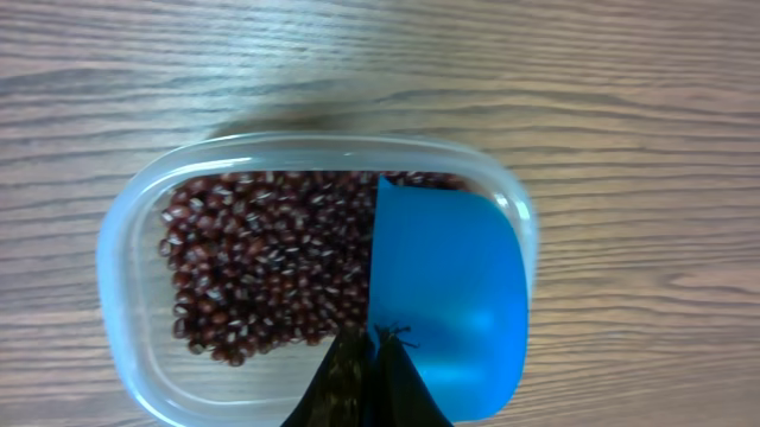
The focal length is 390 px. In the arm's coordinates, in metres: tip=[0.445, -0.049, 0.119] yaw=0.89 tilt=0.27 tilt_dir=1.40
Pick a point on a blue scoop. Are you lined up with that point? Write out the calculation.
Blue scoop: at (457, 295)
Spot straight below the gripper: (333, 233)
Error right in the picture: about 0.026 m
Error up in the picture: about 0.006 m, ignoring height (the point only appears below the landing spot because of the viewpoint)
Picture right, in the arm's axes = (cos(yaw), sin(yaw)) = (cos(0.89), sin(0.89)) = (0.629, 0.777)
Picture up, in the arm's axes = (-sin(yaw), cos(yaw)) = (-0.777, 0.629)
Move = error right * picture right + error up * picture up = 0.026 * (0.629, 0.777) + 0.006 * (-0.777, 0.629) = (0.012, 0.024) m
Target = tip + move = (0.445, -0.049) + (0.012, 0.024) = (0.457, -0.025) m
Distance to move = sqrt(0.012^2 + 0.024^2) = 0.027 m
Lined up (within 0.02 m)? 0.027 >= 0.02, so no
